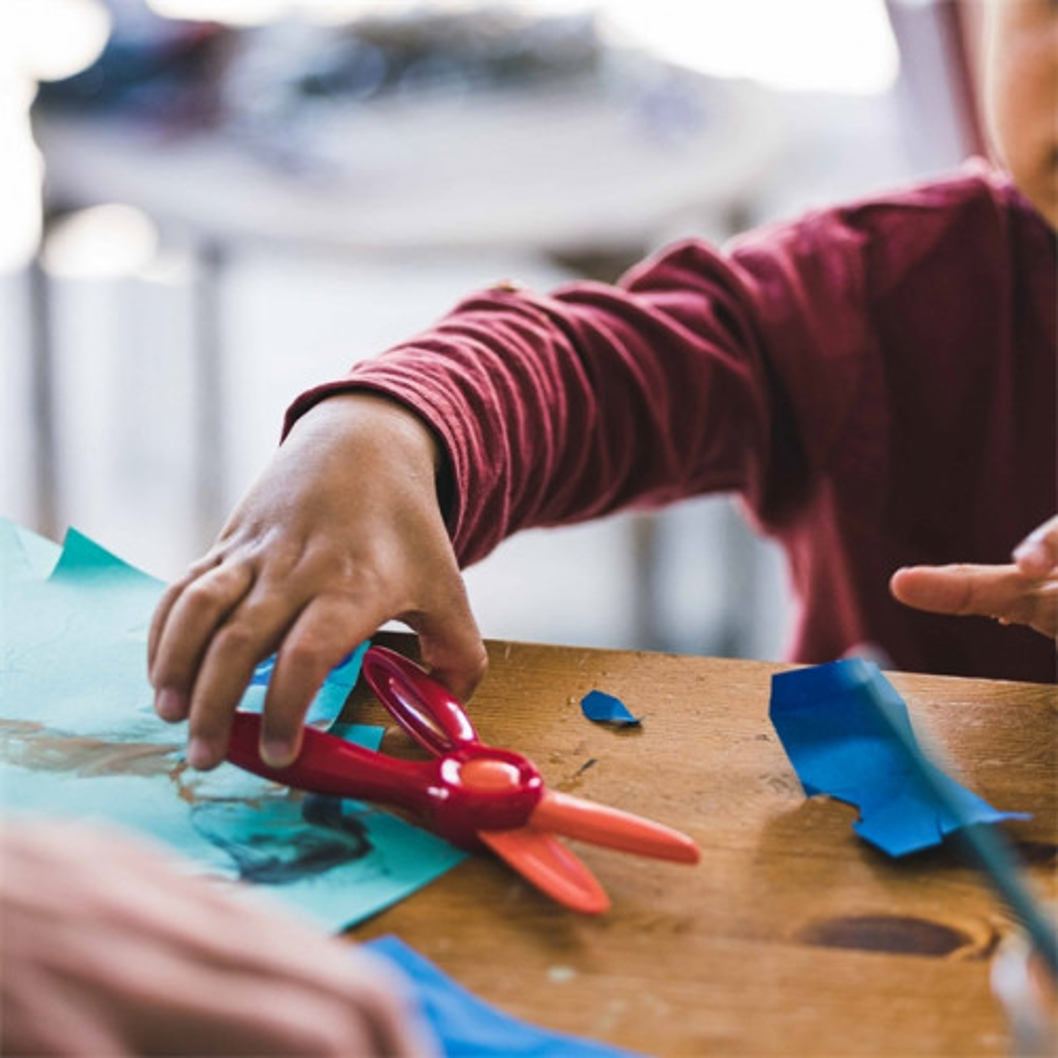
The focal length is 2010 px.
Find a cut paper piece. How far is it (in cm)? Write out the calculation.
Position in the image: (866, 756)
Edges: (777, 673), (946, 834)
Size in the image = sqrt((946 - 777)**2 + (834 - 673)**2) = 233 px
True size ~ 6.4 cm
Depth = focal length * true size / size in the image = 2010 * 6.4 / 233 = 55.2 cm
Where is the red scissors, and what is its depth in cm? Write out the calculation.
Position in the image: (462, 788)
Edges: (238, 716), (695, 860)
Size in the image = sqrt((695 - 238)**2 + (860 - 716)**2) = 479 px
True size ~ 12.1 cm
Depth = focal length * true size / size in the image = 2010 * 12.1 / 479 = 50.8 cm
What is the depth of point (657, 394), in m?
0.812
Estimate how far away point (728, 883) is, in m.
0.493
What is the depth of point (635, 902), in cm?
48.6
